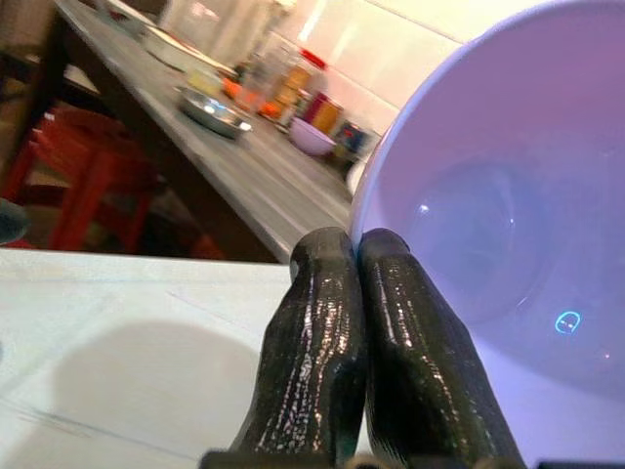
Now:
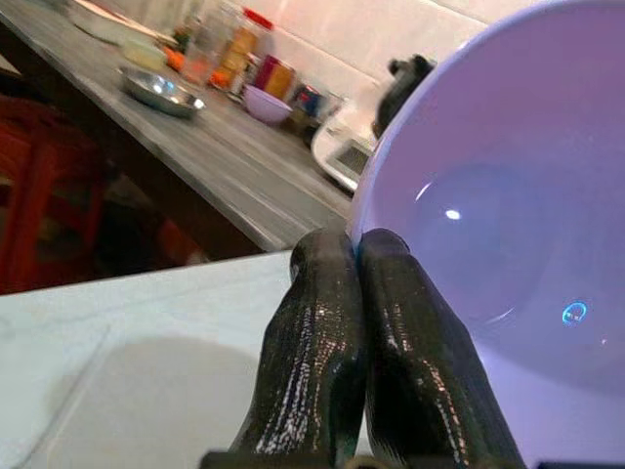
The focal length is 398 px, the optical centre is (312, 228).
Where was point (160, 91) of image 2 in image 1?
[212, 111]
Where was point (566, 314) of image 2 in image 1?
[560, 321]
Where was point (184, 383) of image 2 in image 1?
[171, 360]
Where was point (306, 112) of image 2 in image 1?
[347, 148]
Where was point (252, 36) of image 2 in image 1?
[306, 74]
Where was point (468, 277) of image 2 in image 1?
[455, 267]
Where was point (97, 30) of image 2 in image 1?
[166, 57]
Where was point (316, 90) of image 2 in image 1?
[361, 128]
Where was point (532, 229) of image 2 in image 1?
[529, 225]
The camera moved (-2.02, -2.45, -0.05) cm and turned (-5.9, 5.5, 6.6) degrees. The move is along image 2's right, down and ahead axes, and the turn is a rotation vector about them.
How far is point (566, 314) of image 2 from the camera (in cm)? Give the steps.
Same point in image 1: (560, 321)
Lens distortion: small
Without the rotation = (560, 321) rotated by (5.9, -5.5, -6.6) degrees = (513, 250)
Shift in y = 250 − 314 = -64 px
Pixels from centre = 250 − 228 = 22 px
Depth = (focal length × move down − pixels from centre × move ahead) / shift = (398 × (-2.45) − 22 × (-0.05)) / (-64) = (-975.1 − (-1.1)) / (-64) = -974 / (-64) = 15.2 cm
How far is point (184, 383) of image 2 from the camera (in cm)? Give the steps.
Same point in image 1: (171, 360)
Lens distortion: small
Without the rotation = (171, 360) rotated by (5.9, -5.5, -6.6) degrees = (146, 337)
Shift in y = 337 − 383 = -46 px
Pixels from centre = 337 − 228 = 109 px
Depth = (focal length × move down − pixels from centre × move ahead) / shift = (398 × (-2.45) − 109 × (-0.05)) / (-46) = (-975.1 − (-5.45)) / (-46) = -969.65 / (-46) = 21.1 cm
